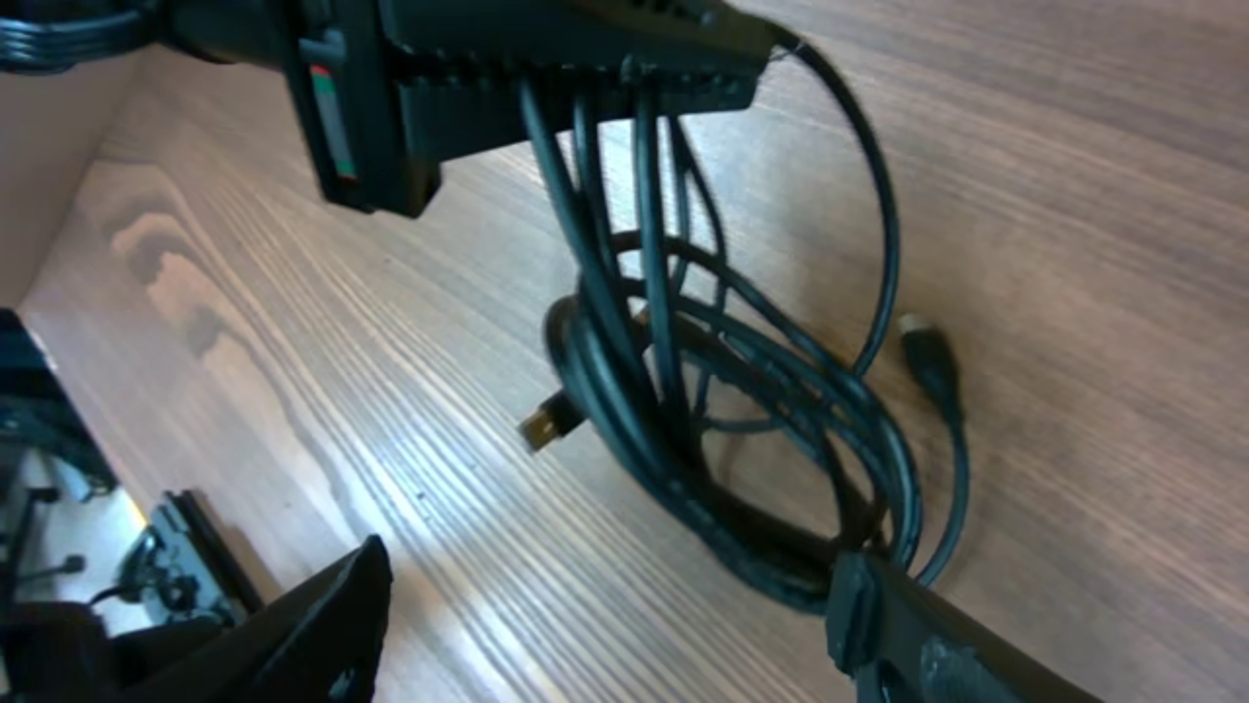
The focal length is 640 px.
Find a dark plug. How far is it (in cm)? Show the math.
Location: (926, 344)
Edge pixels: (916, 315), (951, 423)
Span in the image = √((951 - 916)² + (423 - 315)²) = 114 px
Physical span ≈ 5.1 cm
Distance from the camera = focal length · physical span / span in the image = 640 · 5.1 / 114 = 28.6 cm
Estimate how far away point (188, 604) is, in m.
0.442
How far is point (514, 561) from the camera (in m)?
0.366
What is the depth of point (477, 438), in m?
0.392
